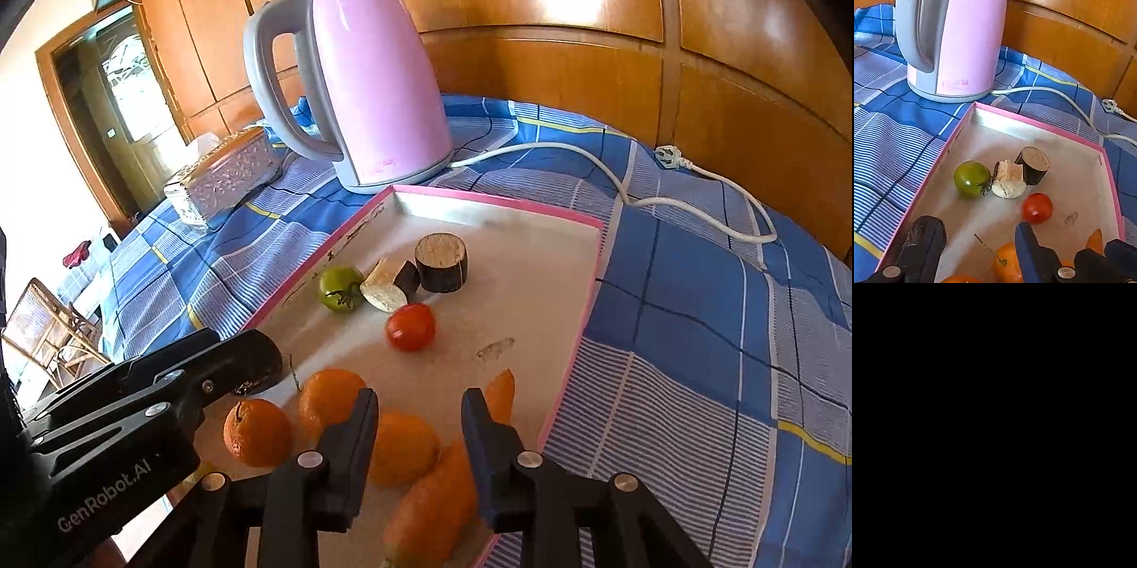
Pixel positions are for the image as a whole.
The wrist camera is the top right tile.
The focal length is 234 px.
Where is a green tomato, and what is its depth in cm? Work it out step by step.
Pixel: (972, 178)
Endpoints: (953, 173), (988, 184)
Size in the image = sqrt((988 - 953)^2 + (184 - 173)^2) = 37 px
Actual size: about 3.2 cm
Distance from the camera = focal length * actual size / size in the image = 234 * 3.2 / 37 = 20.2 cm
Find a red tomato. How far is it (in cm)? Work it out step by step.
Pixel: (1036, 208)
Endpoints: (1037, 193), (1037, 224)
Size in the image = 224 - 193 = 31 px
Actual size: about 2.8 cm
Distance from the camera = focal length * actual size / size in the image = 234 * 2.8 / 31 = 21.1 cm
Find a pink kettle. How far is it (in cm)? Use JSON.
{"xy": [951, 15], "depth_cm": 23.6}
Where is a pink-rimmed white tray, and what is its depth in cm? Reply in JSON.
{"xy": [1081, 173], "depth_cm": 27.3}
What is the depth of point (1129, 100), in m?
0.436
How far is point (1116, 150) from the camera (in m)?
0.312
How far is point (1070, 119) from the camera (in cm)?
33.3
